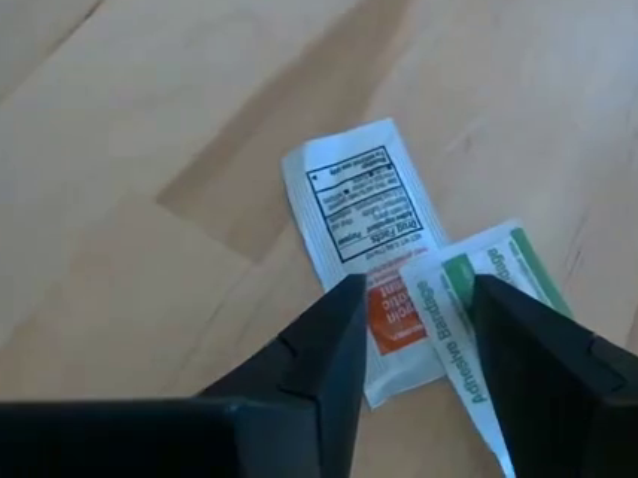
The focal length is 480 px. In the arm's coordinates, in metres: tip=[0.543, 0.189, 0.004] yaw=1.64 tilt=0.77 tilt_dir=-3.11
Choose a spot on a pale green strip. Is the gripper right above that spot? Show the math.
Pale green strip: pixel (458, 279)
Going straight down, the gripper lands at: (425, 296)
Gap right in the image ≈ 0.008 m
Gap up in the image ≈ 0.004 m
Image right, in the arm's axes = (cos(yaw), sin(yaw)) = (cos(1.64), sin(1.64)) = (-0.069, 0.998)
Image up, in the arm's axes = (-sin(yaw), cos(yaw)) = (-0.998, -0.069)
Move = gap right × image right + gap up × image up = 0.008 × (-0.069, 0.998) + 0.004 × (-0.998, -0.069) = (-0.005, 0.008) m
Goal = tip + move = (0.543, 0.189) + (-0.005, 0.008) = (0.538, 0.197) m
Distance to move = √((-0.005)² + 0.008²) = 0.009 m
Lined up (within 0.02 m)? 0.009 < 0.02, so yes
